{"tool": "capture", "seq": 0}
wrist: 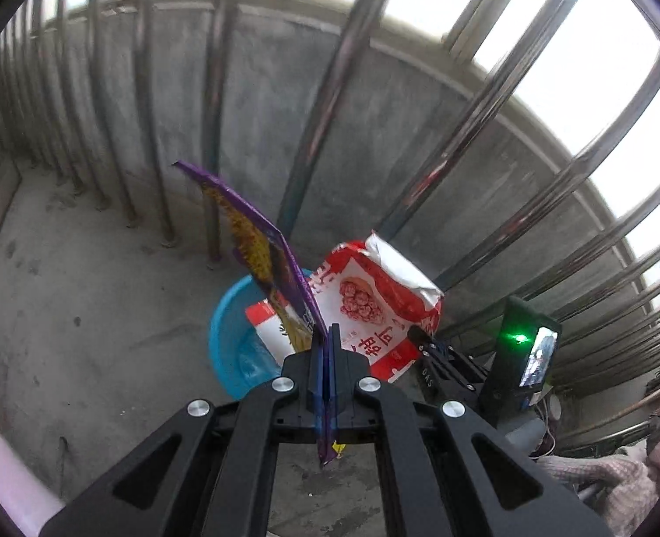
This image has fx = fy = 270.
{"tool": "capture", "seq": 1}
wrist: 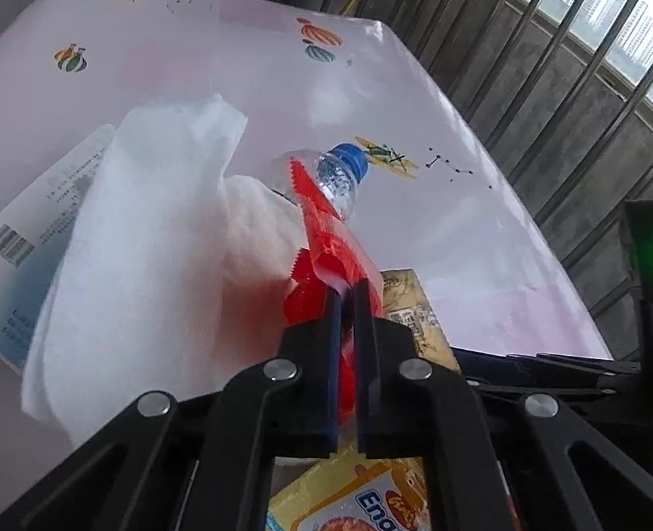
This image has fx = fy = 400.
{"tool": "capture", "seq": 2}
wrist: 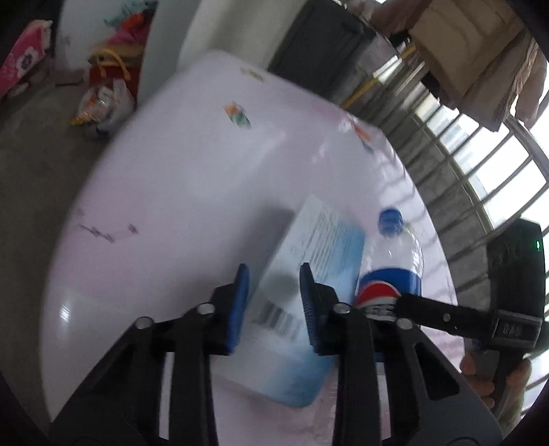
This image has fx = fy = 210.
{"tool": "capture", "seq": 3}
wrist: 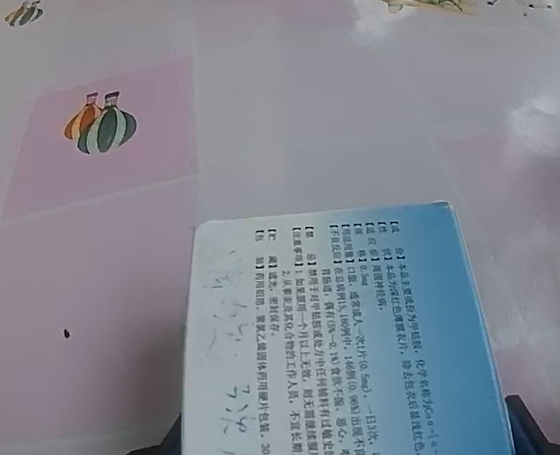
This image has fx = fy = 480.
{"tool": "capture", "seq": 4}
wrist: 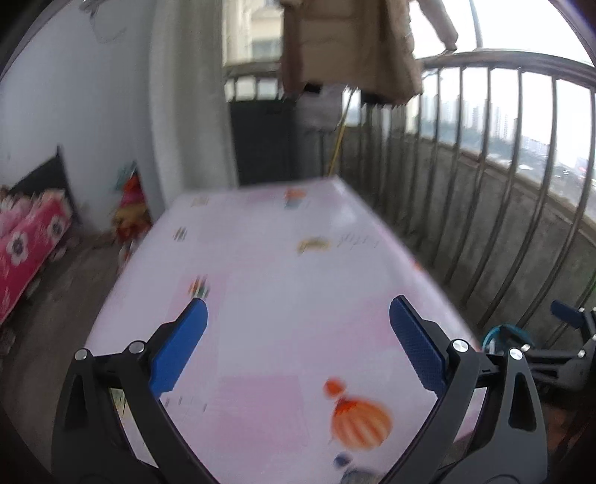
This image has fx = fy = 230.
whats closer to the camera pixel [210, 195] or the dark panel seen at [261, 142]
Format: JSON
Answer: {"estimate": "pixel [210, 195]"}
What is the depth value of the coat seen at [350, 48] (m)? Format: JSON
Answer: {"estimate_m": 0.575}
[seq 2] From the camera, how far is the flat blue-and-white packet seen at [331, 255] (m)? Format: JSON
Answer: {"estimate_m": 0.157}
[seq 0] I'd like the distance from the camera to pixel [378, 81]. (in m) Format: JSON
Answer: {"estimate_m": 0.321}
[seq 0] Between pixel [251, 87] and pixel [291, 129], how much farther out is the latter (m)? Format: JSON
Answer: {"estimate_m": 0.071}
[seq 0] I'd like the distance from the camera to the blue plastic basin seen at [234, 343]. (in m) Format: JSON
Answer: {"estimate_m": 0.441}
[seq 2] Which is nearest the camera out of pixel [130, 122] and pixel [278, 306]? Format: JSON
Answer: {"estimate": "pixel [278, 306]"}
